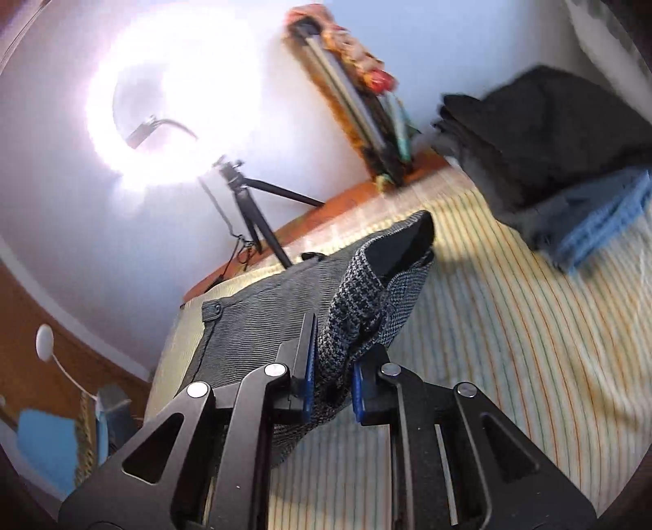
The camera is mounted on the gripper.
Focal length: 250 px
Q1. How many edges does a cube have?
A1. Twelve

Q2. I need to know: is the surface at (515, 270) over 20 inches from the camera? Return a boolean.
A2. false

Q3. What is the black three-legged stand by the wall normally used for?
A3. Holding up a light or camera

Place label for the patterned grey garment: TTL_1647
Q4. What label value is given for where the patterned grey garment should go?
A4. The label value given is TTL_1647.

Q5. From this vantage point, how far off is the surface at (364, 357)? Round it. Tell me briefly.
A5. Approximately 3 inches.

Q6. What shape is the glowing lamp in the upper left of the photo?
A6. The glowing lamp is shaped like a ring.

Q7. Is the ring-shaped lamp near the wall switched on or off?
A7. Switched on

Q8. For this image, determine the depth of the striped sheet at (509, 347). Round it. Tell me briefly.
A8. About 5 inches from the camera.

